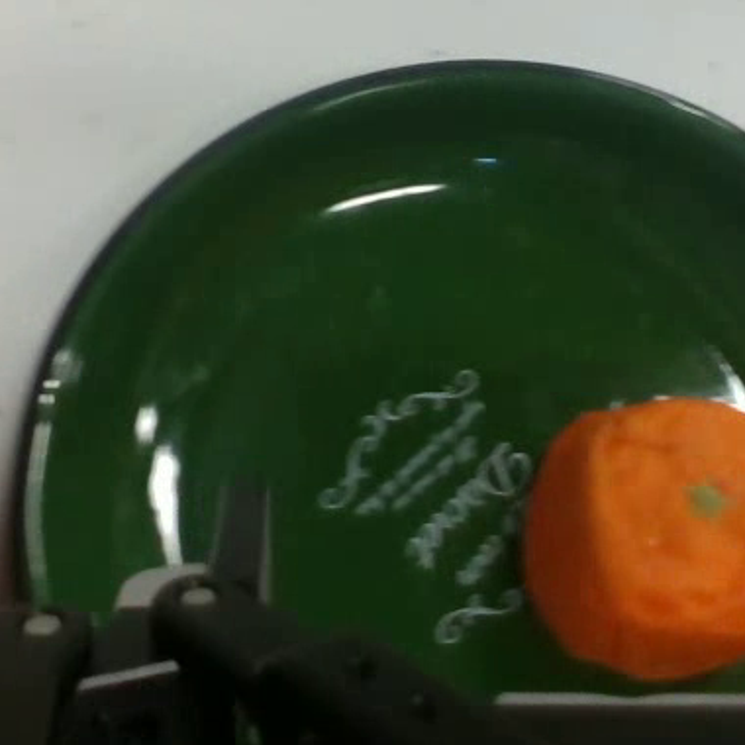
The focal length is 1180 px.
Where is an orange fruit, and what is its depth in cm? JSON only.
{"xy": [663, 538], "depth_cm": 25.0}
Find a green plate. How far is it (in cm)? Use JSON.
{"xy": [487, 261], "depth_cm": 32.5}
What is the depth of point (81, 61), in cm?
36.2
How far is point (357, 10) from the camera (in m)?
0.365
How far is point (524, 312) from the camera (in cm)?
31.9
